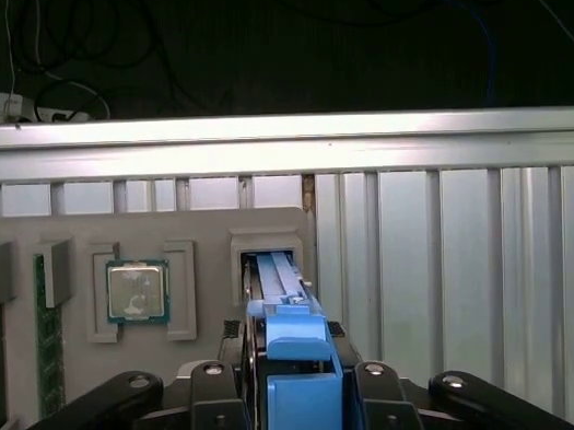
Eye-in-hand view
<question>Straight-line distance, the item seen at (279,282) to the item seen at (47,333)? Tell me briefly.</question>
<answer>Roughly 155 mm in a straight line.</answer>
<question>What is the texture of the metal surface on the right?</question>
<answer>It has raised vertical ridges with grooves between them.</answer>
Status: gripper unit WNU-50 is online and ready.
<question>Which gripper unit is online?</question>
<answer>WNU-50</answer>
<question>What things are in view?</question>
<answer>A grey holder with a processor and a green circuit board, a blue and black gripper, a ridged metal surface, a metal rail and some cables.</answer>
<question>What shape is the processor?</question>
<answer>Square</answer>
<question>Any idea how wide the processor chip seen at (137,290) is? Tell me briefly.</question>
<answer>I'd estimate 37 mm.</answer>
